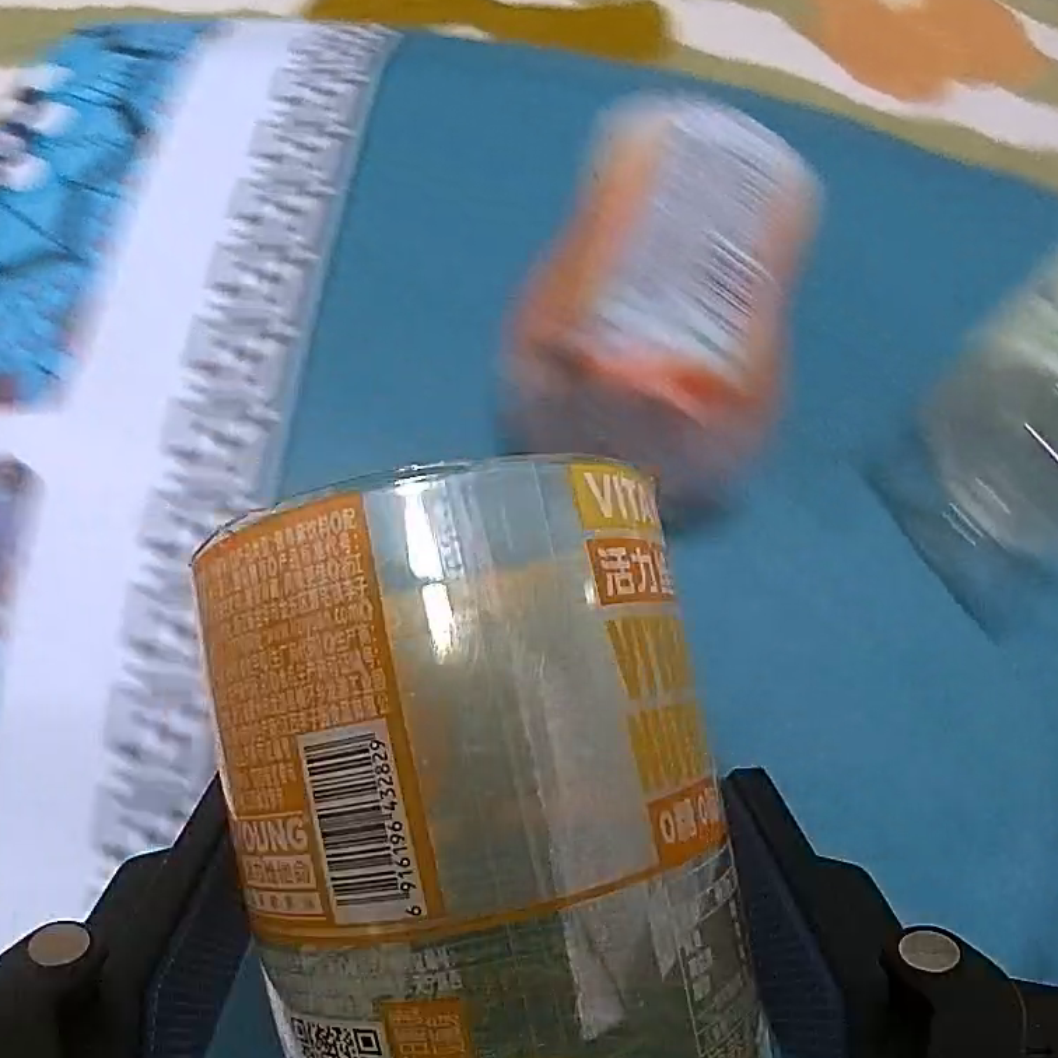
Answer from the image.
Which direction, left or right, would a camera pan that heads away from the teal cloth seen at x=992, y=819? Answer in JSON.
=> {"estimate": "left"}
From which side should air be blown at the teal cloth seen at x=992, y=819 to move it away from the photo's middle, right or left? Answer in JSON.
=> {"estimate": "left"}
